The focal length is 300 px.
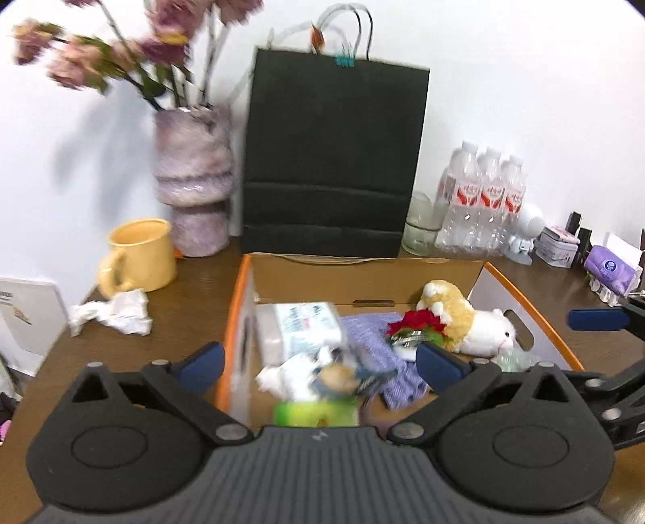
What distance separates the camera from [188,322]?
33.7 cm

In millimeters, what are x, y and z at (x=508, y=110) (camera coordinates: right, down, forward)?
(396, -337, 478)

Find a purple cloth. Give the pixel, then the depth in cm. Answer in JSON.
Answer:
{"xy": [375, 347], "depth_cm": 29.8}

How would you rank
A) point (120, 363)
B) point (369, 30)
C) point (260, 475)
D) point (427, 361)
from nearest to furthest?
point (260, 475), point (427, 361), point (120, 363), point (369, 30)

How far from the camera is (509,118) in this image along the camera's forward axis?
48.7 centimetres

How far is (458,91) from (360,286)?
428 millimetres

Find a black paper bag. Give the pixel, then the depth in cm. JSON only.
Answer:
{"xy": [335, 157], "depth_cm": 41.1}

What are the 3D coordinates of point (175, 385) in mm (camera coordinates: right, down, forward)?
(-43, 34, 76)

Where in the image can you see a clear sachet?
(341,380)

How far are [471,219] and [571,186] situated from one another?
0.38 m

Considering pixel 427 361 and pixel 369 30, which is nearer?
pixel 427 361

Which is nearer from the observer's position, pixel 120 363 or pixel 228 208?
pixel 120 363

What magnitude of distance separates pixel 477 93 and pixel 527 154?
0.642 feet

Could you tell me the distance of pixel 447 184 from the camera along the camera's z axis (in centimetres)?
53.5

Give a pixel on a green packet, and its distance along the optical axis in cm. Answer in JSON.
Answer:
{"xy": [315, 413], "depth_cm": 21.5}

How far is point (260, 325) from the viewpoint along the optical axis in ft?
0.94

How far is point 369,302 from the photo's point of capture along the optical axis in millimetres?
405

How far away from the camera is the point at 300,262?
358 mm

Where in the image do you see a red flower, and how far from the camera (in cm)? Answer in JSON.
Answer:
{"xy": [415, 323], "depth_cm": 28.6}

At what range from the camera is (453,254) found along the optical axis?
1.889ft

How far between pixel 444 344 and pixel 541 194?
1.843 ft

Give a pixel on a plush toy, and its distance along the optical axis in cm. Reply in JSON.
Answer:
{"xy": [476, 319], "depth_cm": 30.7}

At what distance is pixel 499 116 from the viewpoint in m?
0.49
